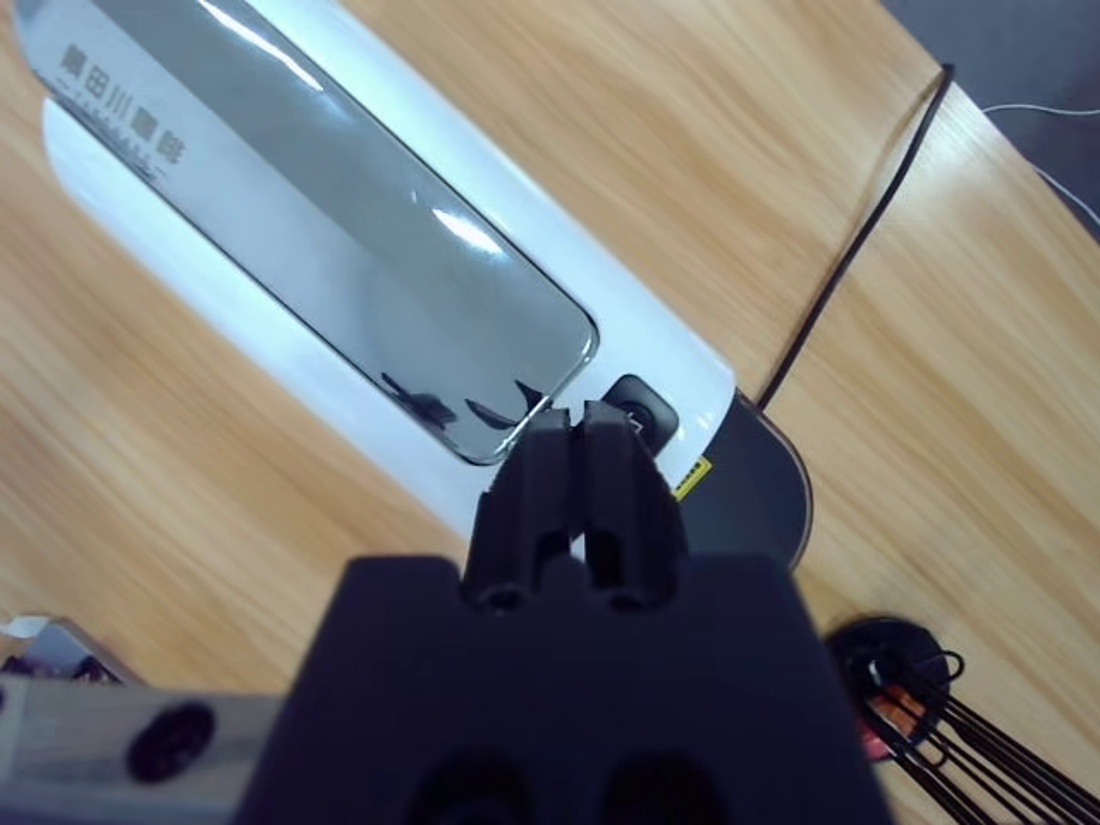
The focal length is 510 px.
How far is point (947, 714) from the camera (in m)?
0.340
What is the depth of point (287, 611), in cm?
34.7
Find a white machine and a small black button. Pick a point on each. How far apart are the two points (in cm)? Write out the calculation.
White machine: pixel (253, 145), depth: about 12.3 cm
Small black button: pixel (655, 420), depth: about 13.2 cm
Difference across the image: about 12.0 cm
Depth difference = 13.2 - 12.3 = 0.9 cm
Straight-line distance = sqrt(difference across the image^2 + depth difference^2) = sqrt(12.0^2 + 0.9^2) = 12.0 cm
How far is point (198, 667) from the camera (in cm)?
34.6
